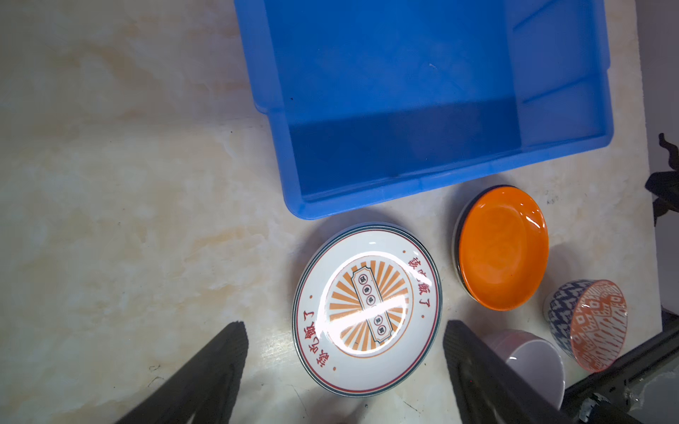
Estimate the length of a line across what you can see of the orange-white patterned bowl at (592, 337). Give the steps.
Physical span ≈ 12.3 cm
Edges: (573, 281), (609, 366)
Apparent span = √((609 - 573)² + (366 - 281)²) = 92 px
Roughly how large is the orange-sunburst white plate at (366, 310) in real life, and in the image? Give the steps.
Physical span ≈ 18.4 cm
Edges: (366, 224), (366, 395)
Apparent span = 395 - 224 = 171 px
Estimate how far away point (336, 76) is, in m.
0.27
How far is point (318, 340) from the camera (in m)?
0.27
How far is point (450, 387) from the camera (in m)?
0.33
